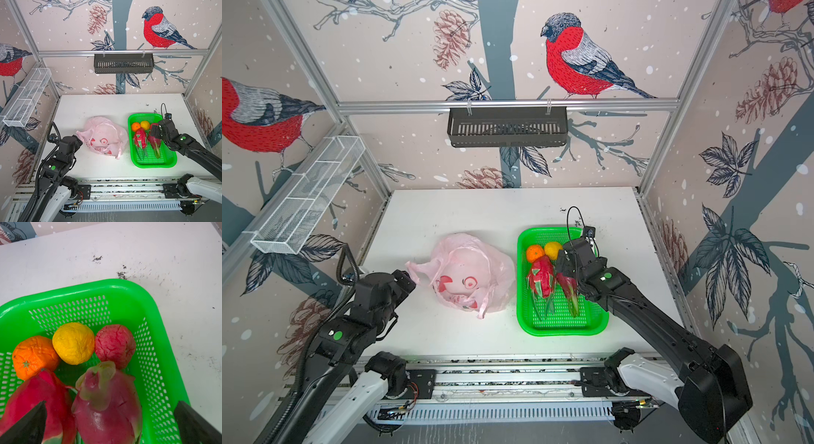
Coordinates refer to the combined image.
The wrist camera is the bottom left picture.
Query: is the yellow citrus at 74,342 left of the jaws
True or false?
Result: true
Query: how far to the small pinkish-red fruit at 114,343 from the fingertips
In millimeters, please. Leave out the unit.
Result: 108
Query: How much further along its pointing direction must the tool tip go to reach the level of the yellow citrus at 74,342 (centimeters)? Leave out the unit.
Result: 11.2
